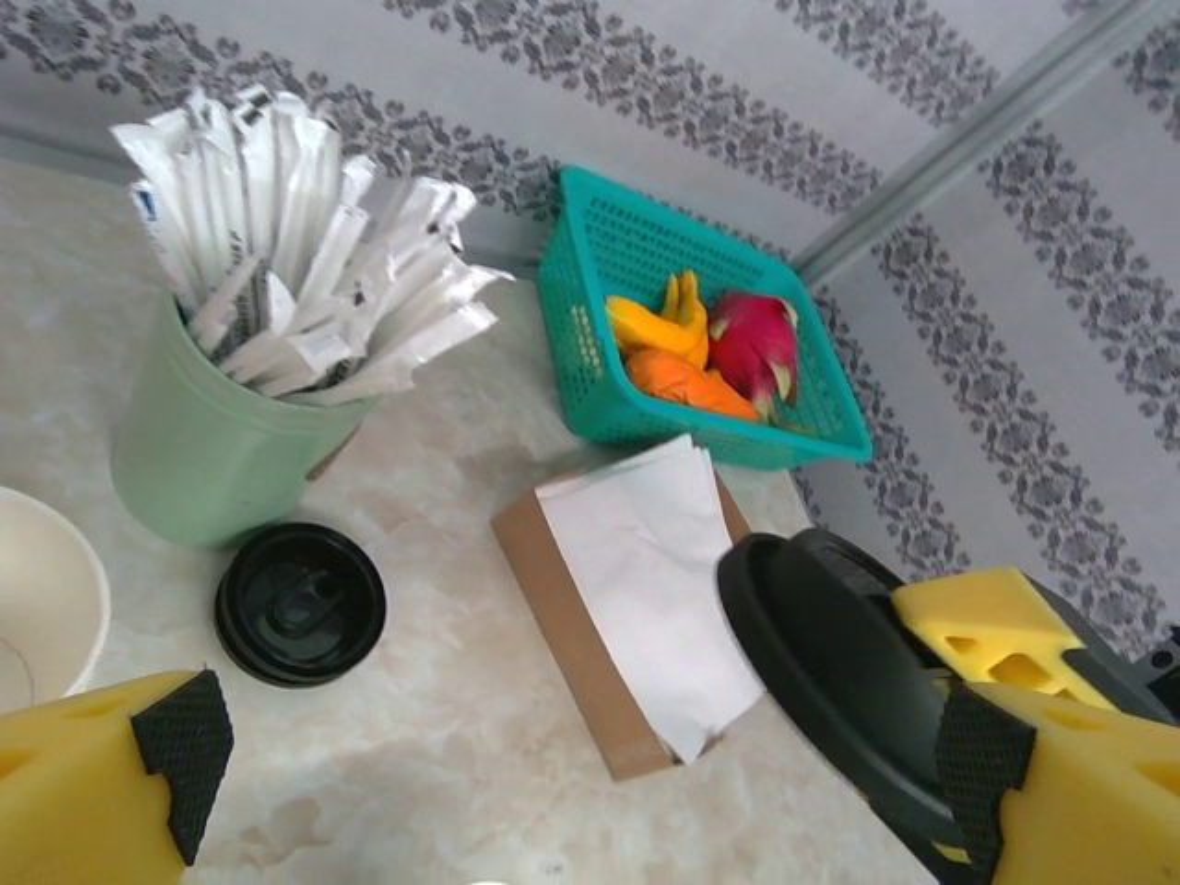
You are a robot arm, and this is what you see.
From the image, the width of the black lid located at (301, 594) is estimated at 0.087 metres.
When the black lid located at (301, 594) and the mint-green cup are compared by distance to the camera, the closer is the mint-green cup.
